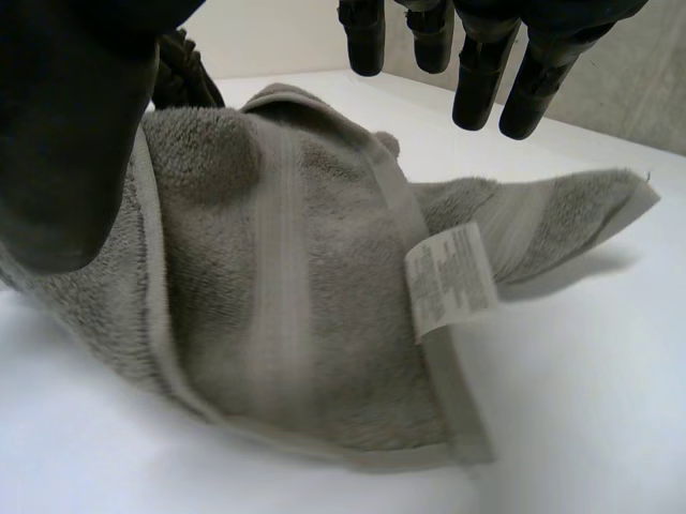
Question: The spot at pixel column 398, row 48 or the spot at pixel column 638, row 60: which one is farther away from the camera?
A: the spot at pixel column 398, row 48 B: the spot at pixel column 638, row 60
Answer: A: the spot at pixel column 398, row 48

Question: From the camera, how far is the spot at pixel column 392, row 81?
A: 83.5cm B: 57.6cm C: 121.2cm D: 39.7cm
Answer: A: 83.5cm

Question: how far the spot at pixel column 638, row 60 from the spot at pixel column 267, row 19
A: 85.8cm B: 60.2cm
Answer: B: 60.2cm

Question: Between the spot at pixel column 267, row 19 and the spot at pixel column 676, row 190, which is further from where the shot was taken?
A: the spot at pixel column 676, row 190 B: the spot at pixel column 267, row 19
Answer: B: the spot at pixel column 267, row 19

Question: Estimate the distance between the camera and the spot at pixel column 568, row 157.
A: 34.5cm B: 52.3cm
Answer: B: 52.3cm

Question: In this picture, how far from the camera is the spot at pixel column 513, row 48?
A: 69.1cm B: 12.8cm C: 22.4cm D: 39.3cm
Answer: A: 69.1cm

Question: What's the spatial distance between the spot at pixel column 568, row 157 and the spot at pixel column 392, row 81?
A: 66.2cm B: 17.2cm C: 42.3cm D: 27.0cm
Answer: C: 42.3cm

